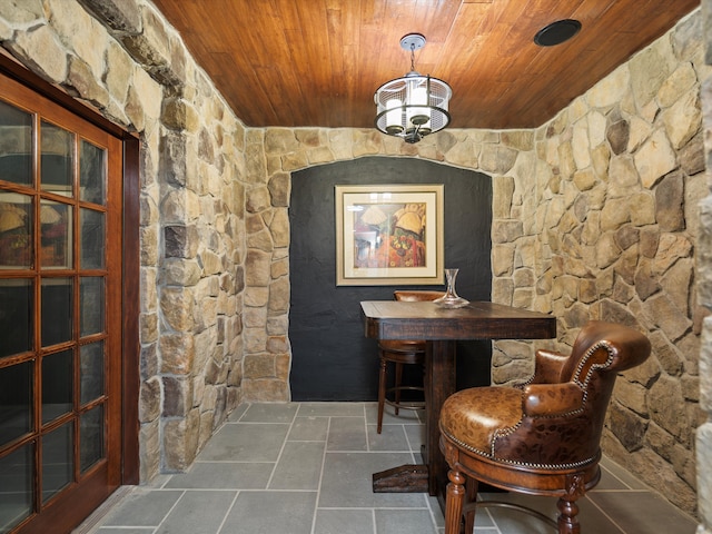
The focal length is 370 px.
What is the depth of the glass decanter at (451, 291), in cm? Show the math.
Edge pixels: (451, 268), (451, 308)
Actual size ≈ 21.6 cm
Size in pixels = 308 - 268 = 40 px
Distance = focal length × actual size / size in pixels = 370 × 21.6 / 40 = 199.8 cm
